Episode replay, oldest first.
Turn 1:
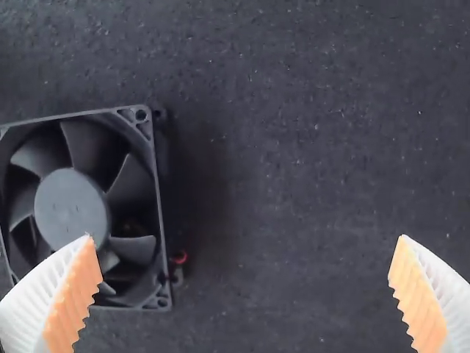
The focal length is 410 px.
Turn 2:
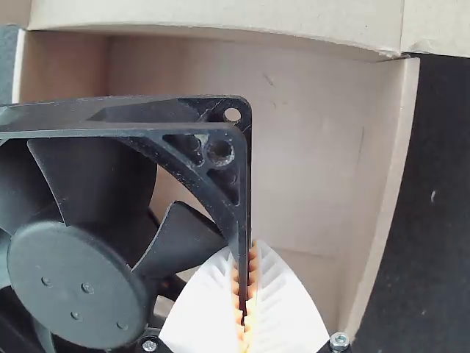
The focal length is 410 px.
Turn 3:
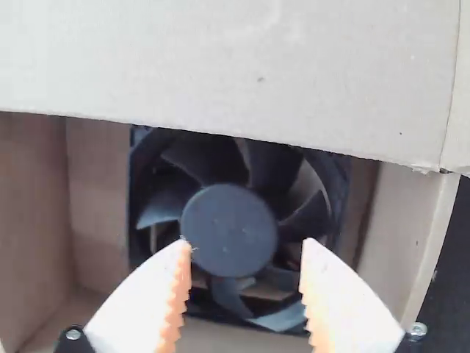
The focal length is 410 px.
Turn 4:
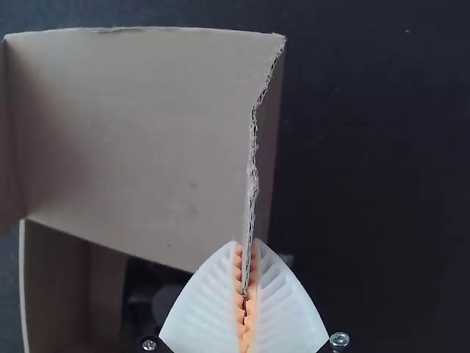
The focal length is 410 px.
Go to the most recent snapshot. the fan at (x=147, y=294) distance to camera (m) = 0.29
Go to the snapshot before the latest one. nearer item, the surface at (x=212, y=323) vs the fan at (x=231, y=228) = fan at (x=231, y=228)
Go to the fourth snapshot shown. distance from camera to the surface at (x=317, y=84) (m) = 0.28
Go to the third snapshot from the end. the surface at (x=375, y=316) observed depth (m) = 0.25
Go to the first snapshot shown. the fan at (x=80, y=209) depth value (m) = 0.17
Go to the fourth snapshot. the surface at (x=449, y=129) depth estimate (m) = 0.26
